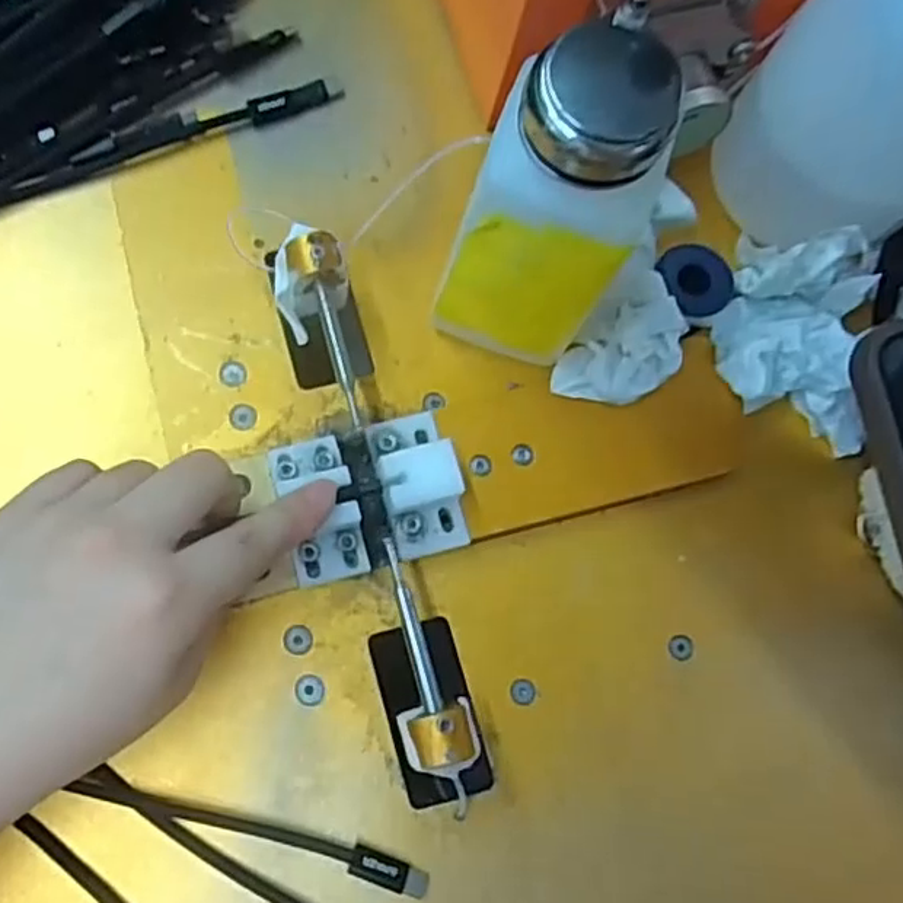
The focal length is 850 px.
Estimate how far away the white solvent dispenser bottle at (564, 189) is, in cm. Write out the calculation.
Opposite edges: (634, 15), (512, 357)
Physical size ≈ 11.8 cm
Apparent size = √((634 - 512)² + (357 - 15)²) = 363 px
Distance = focal length · physical size / apparent size = 850 · 11.8 / 363 = 27.6 cm
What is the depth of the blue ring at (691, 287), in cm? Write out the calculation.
Opposite edges: (675, 246), (717, 313)
Physical size ≈ 3.0 cm
Apparent size = √((717 - 675)² + (313 - 246)²) = 79 px
Distance = focal length · physical size / apparent size = 850 · 3.0 / 79 = 32.3 cm
